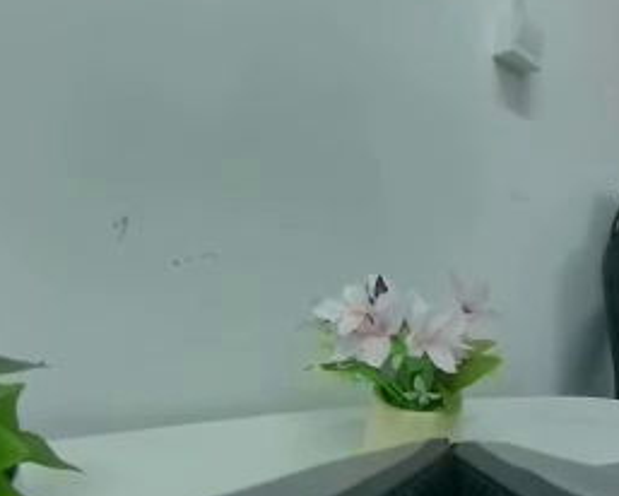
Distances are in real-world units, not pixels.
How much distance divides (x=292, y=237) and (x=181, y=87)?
0.205m

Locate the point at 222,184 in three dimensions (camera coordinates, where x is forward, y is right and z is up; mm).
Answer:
(421, -96, 69)

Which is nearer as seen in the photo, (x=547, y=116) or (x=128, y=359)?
(x=128, y=359)

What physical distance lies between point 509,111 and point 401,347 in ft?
1.618

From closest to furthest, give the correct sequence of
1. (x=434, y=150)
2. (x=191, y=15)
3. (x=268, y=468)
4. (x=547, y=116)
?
1. (x=268, y=468)
2. (x=191, y=15)
3. (x=434, y=150)
4. (x=547, y=116)

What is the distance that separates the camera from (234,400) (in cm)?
44.2

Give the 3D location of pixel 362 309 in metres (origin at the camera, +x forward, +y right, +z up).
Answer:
(0.311, 0.044, -0.053)

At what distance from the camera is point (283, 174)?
44.0cm

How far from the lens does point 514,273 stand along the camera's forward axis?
0.582 m

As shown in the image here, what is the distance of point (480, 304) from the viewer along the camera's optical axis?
1.114 ft

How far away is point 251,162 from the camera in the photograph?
42.8 centimetres

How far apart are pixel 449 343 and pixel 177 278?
29.4 cm

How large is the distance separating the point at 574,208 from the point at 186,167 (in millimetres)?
722

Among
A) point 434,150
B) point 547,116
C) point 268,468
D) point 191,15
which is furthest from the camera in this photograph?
point 547,116

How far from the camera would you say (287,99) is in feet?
1.417

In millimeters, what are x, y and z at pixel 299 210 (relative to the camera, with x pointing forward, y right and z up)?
(450, -12, 44)

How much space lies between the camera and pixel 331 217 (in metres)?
0.464

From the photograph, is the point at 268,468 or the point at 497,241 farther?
the point at 497,241

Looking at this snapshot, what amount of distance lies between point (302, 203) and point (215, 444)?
0.938 ft

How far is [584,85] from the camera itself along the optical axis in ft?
2.011

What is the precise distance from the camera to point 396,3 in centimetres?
45.7

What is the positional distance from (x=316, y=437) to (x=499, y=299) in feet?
1.301

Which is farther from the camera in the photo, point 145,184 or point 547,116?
point 547,116
